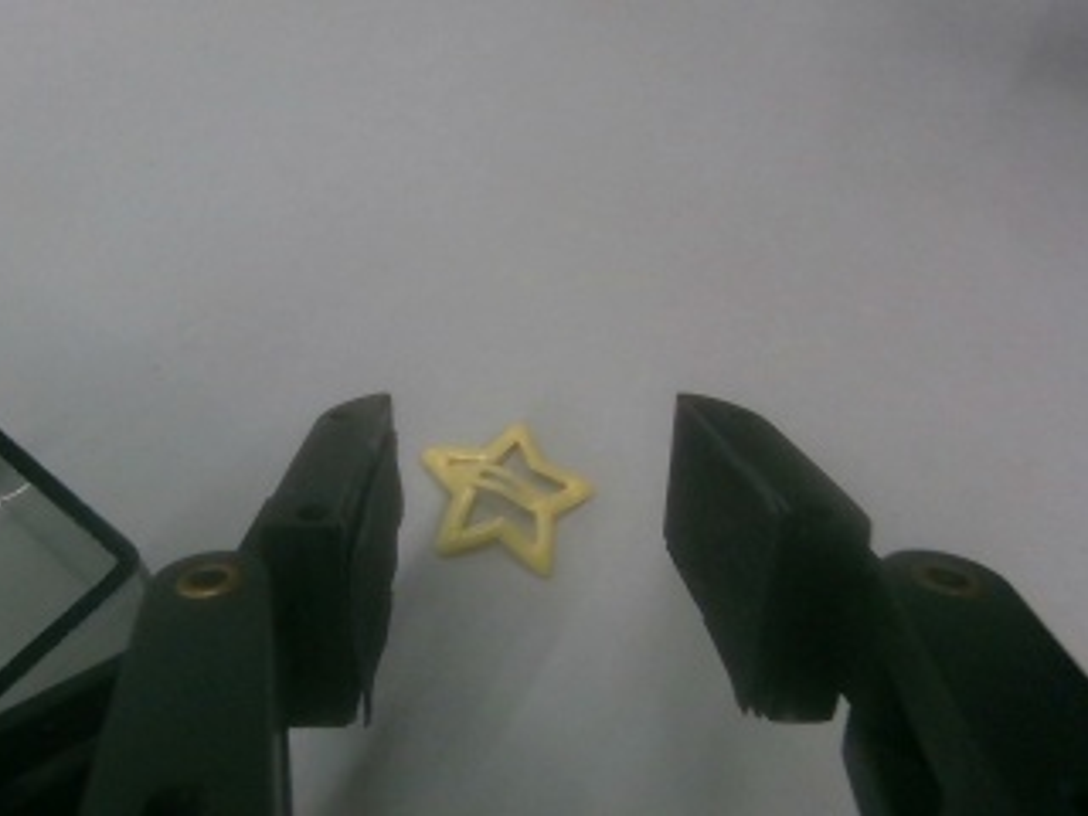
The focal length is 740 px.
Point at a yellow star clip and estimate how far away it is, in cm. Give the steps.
Position in the image: (508, 494)
Edge pixels: (431, 479), (571, 508)
Span in the image = √((571 - 431)² + (508 - 479)²) = 143 px
True span ≈ 2.6 cm
Depth = focal length · true span / span in the image = 740 · 2.6 / 143 = 13.5 cm
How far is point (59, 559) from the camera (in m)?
0.12
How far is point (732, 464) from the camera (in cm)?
8.1
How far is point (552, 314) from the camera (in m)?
0.17
